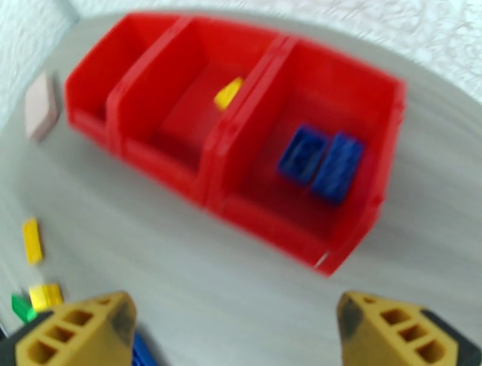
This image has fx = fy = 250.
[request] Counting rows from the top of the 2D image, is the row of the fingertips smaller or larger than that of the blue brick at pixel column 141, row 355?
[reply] smaller
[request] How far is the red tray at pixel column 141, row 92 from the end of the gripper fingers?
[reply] 22.1 cm
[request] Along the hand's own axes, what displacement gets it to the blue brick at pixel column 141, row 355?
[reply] 9.8 cm to the left / 15.1 cm down / 3.3 cm forward
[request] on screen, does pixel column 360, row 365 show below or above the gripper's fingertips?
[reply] below
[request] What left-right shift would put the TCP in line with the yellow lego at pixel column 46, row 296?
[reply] 23.9 cm to the left
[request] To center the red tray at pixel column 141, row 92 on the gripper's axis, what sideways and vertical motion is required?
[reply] 10.0 cm to the left / 6.3 cm up
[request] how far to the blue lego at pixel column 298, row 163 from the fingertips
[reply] 16.1 cm
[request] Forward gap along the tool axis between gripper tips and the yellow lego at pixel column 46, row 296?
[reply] 6.6 cm
